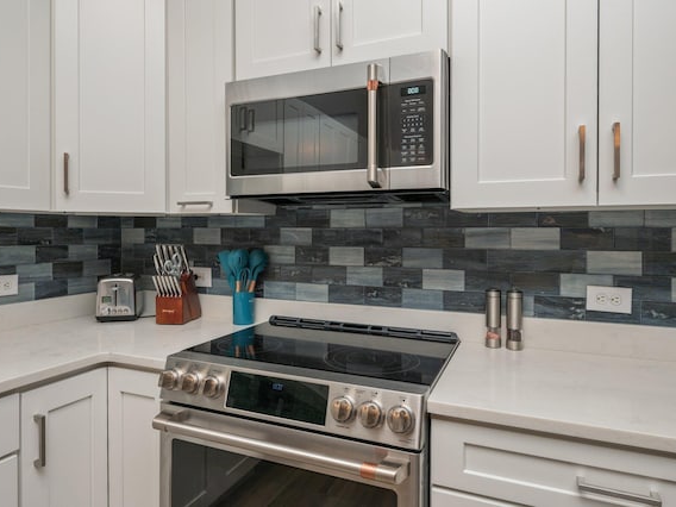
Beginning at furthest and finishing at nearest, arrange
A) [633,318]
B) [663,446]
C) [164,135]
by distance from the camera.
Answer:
[164,135] > [633,318] > [663,446]

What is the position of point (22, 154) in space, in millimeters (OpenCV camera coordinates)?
(-1071, -337, 1510)

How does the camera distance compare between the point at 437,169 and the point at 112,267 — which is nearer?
the point at 437,169

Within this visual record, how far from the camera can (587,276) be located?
154 cm

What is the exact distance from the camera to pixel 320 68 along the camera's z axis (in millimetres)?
1500

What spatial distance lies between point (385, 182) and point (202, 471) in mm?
1021

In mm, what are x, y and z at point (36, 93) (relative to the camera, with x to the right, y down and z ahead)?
(-1053, -559, 1557)

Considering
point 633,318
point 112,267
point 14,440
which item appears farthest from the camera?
point 112,267

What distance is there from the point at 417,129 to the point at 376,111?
0.13 metres

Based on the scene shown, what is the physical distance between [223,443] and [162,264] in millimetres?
956

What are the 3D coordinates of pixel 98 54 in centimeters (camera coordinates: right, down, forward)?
(-90, -74, 167)

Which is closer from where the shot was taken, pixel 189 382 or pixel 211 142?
pixel 189 382

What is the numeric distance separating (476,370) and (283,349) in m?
0.60

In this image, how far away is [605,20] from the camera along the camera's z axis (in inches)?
47.4

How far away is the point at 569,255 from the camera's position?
1561 mm

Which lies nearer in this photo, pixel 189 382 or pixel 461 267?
pixel 189 382

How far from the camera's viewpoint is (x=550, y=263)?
1584 mm

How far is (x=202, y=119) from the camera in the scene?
1718 mm

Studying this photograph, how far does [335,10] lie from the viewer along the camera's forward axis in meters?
1.49

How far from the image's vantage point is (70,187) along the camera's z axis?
1.63 m

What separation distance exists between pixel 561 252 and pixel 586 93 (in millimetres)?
555

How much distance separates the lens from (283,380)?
124 cm

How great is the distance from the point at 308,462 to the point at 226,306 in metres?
1.05
